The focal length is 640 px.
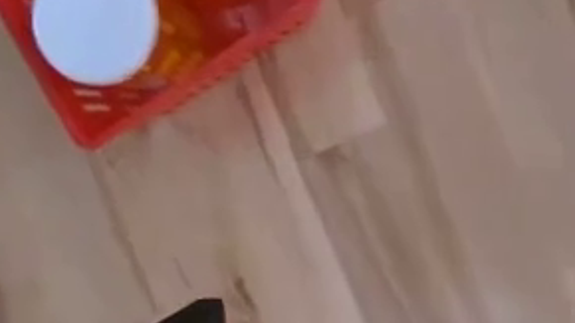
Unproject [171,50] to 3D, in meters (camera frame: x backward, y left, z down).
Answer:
(-0.292, 0.049, -0.048)

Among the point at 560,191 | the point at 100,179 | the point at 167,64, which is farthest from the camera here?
the point at 100,179

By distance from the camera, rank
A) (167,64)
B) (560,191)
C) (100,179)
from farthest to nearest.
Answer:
1. (100,179)
2. (167,64)
3. (560,191)

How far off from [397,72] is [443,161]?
4.3cm

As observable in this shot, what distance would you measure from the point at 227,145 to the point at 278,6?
6.6cm

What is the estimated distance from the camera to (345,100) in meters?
0.286

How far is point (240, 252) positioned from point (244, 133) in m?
0.054

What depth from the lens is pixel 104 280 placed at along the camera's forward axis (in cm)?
31.6

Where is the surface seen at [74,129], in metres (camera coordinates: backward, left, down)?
(-0.253, 0.079, -0.011)

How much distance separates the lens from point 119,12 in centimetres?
23.9

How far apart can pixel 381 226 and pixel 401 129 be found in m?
0.043

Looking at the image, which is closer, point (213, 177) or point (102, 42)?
point (102, 42)

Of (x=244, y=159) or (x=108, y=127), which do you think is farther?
(x=244, y=159)

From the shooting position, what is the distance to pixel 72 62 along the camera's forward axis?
0.242 metres

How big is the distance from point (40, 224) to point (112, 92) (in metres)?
0.096

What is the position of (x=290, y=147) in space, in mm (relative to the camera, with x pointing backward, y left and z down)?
(-292, -2, -6)

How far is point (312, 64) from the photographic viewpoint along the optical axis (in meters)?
0.290

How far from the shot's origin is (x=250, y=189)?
0.974 ft

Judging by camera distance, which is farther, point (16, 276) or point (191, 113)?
point (16, 276)

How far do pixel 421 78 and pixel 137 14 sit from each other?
11.8 centimetres

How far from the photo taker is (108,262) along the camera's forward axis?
0.316 metres

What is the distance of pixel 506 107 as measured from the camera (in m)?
0.267

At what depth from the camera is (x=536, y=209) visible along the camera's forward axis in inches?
10.37
